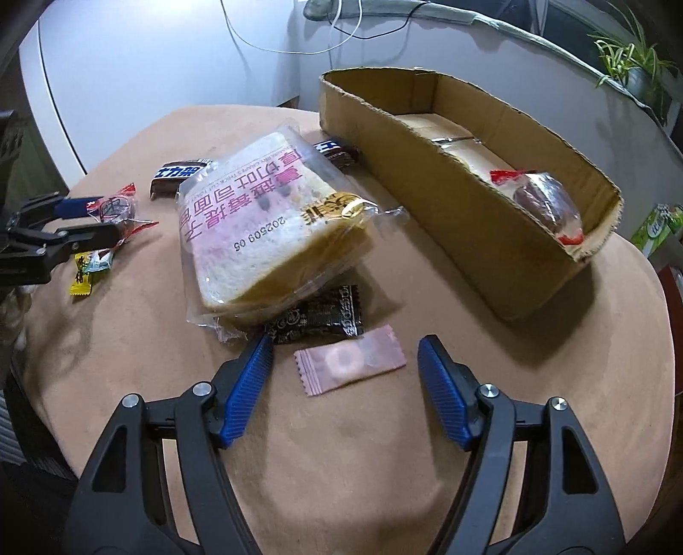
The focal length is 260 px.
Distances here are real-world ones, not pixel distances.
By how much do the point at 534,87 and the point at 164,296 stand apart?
0.705 metres

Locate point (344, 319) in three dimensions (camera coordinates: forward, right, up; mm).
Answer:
(124, 1, -24)

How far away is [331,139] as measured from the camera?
0.674ft

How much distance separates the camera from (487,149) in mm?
235

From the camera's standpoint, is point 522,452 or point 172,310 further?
point 172,310

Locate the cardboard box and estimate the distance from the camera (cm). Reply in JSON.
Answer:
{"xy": [448, 188], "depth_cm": 12.0}

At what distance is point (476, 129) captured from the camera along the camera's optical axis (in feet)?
0.787

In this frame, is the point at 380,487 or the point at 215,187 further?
the point at 215,187

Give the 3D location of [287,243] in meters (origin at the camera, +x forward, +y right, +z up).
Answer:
(0.101, -0.022, 0.010)

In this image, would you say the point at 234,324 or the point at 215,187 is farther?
the point at 215,187

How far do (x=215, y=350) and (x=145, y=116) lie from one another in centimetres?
46.6

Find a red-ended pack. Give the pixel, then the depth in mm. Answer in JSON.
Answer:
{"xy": [544, 201], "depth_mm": 134}

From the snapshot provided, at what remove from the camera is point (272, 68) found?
1.700ft

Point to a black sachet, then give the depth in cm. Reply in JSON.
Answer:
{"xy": [318, 318], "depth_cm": 12.3}

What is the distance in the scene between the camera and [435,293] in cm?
13.9

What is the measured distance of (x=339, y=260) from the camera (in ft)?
0.354

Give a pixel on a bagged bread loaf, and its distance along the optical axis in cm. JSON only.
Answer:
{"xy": [265, 214], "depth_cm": 11.0}

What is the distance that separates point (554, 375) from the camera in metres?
0.107

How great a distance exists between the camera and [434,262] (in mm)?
151

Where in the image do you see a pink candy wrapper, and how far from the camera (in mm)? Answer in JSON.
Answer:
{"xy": [350, 361], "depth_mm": 116}

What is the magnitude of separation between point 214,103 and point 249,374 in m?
0.583
